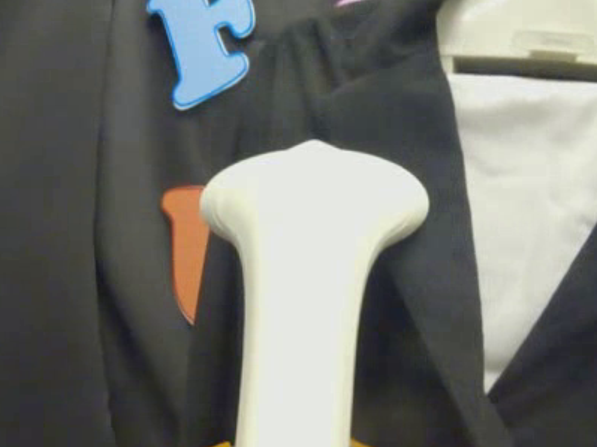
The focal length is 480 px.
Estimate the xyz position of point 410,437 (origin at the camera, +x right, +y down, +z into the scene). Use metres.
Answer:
(0.062, 0.133, 0.234)

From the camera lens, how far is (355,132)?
0.252 meters

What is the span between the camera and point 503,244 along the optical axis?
0.786 ft

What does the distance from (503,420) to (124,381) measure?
818 mm

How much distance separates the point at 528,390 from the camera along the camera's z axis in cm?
21.4

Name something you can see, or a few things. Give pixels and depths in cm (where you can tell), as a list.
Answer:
- white panel (545,204): 23.1 cm
- white hanger (540,9)
- white garment steamer (298,338)

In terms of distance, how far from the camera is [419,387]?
0.764 feet

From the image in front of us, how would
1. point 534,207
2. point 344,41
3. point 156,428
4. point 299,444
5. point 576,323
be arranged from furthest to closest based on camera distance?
point 156,428
point 344,41
point 534,207
point 576,323
point 299,444

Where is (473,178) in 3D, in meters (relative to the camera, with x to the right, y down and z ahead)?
(0.094, -0.029, 0.248)

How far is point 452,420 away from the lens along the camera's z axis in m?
0.222

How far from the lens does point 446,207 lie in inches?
9.21

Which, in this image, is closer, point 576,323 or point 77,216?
point 576,323

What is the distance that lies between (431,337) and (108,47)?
954 millimetres

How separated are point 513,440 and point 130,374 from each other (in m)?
0.805

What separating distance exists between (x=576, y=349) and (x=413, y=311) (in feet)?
0.289

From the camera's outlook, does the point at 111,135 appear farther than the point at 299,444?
Yes

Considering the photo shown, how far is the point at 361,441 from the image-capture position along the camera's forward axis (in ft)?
0.810

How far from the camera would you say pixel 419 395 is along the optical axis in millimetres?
233
